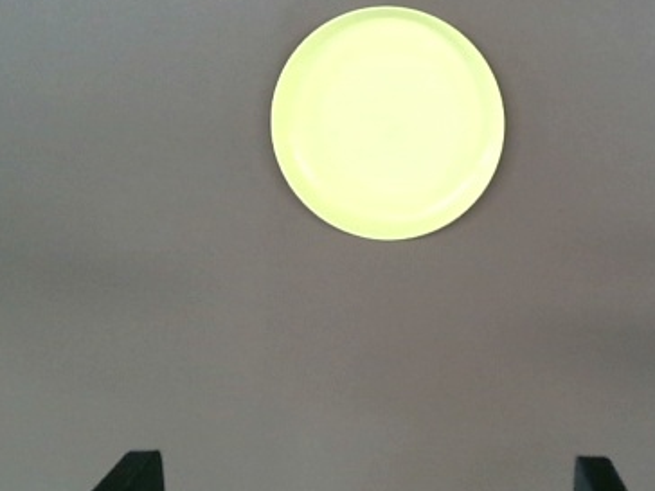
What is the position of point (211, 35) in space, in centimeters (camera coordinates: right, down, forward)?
(-9.1, -16.8, 56.6)

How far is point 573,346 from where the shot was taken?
59.2 cm

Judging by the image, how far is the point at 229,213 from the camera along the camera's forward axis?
0.607 metres

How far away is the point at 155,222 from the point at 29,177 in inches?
4.42

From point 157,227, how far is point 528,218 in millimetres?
316

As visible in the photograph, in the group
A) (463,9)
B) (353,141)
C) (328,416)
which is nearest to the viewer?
(463,9)

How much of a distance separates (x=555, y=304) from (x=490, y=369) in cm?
8.3

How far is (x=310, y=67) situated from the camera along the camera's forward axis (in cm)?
55.6

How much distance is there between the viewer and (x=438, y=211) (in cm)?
57.2

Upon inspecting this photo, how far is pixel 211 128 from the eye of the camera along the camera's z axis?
1.930ft

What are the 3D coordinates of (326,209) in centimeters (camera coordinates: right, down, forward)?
(0.0, -3.0, 58.6)

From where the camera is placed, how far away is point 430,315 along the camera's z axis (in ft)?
1.985

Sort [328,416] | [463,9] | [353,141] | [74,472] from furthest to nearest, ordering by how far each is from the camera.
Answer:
1. [74,472]
2. [328,416]
3. [353,141]
4. [463,9]

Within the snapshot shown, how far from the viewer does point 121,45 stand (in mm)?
580

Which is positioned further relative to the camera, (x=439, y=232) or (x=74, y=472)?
(x=74, y=472)

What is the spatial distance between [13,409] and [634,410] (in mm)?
572

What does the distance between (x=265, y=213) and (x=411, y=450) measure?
0.841 ft

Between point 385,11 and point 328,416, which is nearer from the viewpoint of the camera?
point 385,11

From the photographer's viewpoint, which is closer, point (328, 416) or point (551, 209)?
point (551, 209)

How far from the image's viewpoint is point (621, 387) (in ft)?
1.956

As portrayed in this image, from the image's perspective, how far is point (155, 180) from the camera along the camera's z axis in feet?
1.997

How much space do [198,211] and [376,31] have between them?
213mm

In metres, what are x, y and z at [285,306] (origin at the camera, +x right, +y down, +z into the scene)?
(-0.035, 0.053, 0.624)
